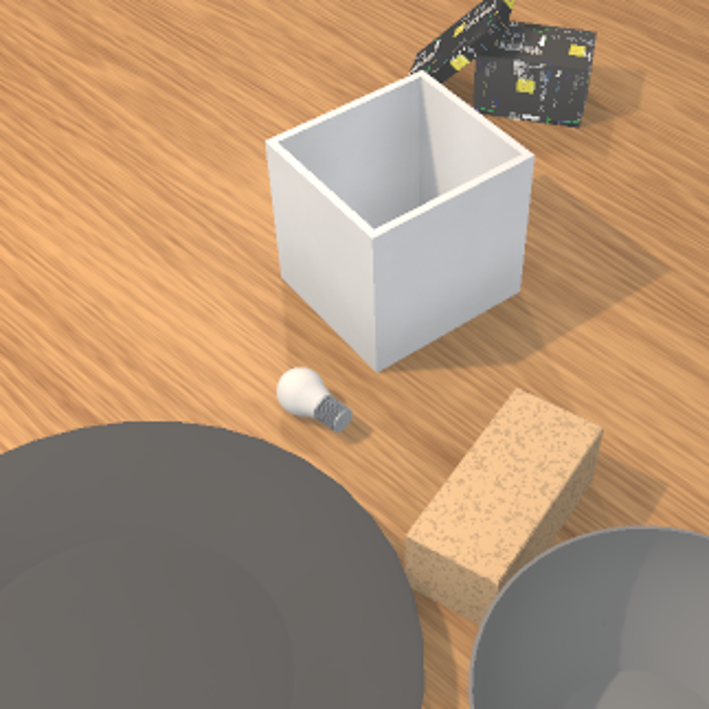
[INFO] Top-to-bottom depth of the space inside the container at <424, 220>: 0.090 metres
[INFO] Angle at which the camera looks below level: 48 degrees
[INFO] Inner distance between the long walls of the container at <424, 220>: 0.082 metres
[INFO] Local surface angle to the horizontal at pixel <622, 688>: 0 degrees
